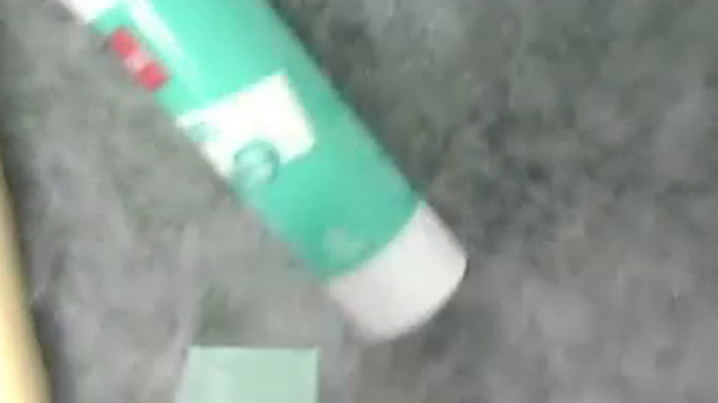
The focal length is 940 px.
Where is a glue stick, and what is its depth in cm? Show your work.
Position in the image: (226, 90)
Edge pixels: (172, 114), (281, 17)
Size in the image = √((281 − 172)² + (114 − 17)²) = 146 px
Physical size ≈ 2.0 cm
Depth = focal length × physical size ÷ size in the image = 940 × 2.0 ÷ 146 = 12.9 cm
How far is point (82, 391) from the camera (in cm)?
16.5
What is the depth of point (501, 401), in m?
0.164
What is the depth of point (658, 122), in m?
0.142
